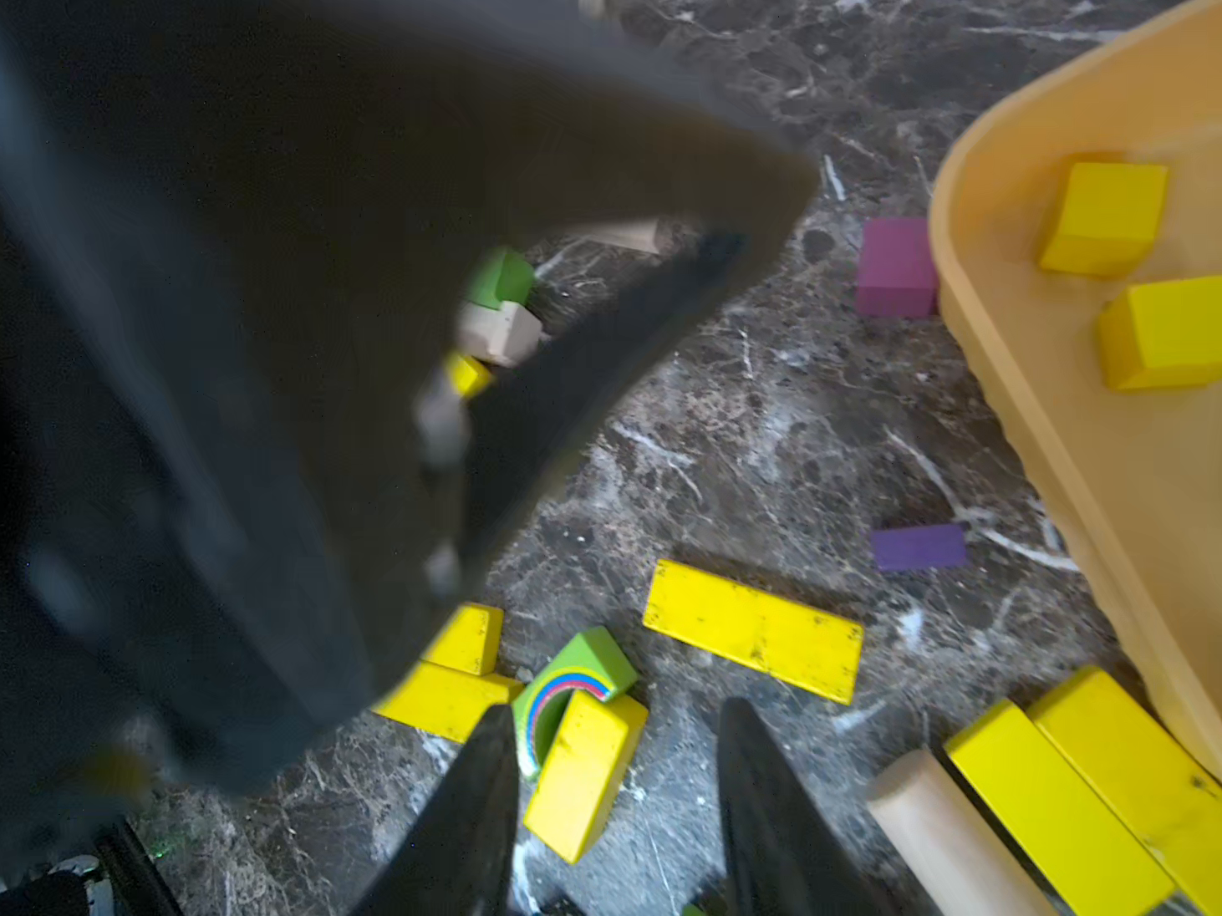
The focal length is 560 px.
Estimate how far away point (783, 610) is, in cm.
23.7
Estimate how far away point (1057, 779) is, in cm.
19.4
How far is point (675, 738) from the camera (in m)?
0.256
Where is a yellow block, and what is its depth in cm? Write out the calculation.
Pixel: (755, 628)
Endpoints: (651, 591), (858, 666)
Apparent span = √((858 - 651)² + (666 - 591)²) = 220 px
Actual span ≈ 8.9 cm
Distance from the camera = focal length × actual span / apparent span = 560 × 8.9 / 220 = 22.7 cm
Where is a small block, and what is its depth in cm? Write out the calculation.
Pixel: (1173, 328)
Endpoints: (1170, 280), (1182, 386)
Apparent span = √((1182 - 1170)² + (386 - 280)²) = 107 px
Actual span ≈ 3.6 cm
Distance from the camera = focal length × actual span / apparent span = 560 × 3.6 / 107 = 18.8 cm
